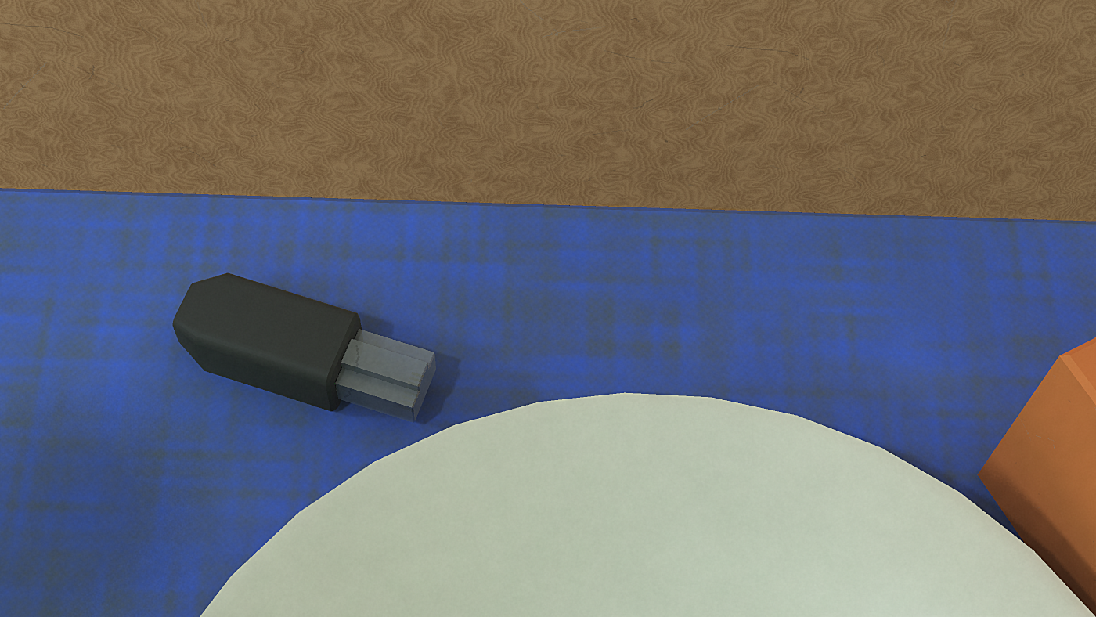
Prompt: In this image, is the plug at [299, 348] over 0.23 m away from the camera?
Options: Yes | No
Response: Yes

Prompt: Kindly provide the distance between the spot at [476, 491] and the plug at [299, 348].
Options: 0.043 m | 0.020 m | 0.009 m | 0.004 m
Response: 0.043 m

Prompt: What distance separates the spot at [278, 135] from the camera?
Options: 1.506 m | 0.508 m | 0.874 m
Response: 0.874 m

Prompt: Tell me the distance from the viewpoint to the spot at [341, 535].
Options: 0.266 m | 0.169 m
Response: 0.266 m

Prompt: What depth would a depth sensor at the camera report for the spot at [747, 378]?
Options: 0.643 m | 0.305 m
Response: 0.305 m

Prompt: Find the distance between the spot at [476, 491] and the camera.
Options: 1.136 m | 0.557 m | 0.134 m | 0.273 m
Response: 0.273 m

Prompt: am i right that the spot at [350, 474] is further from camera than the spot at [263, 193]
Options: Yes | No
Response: No

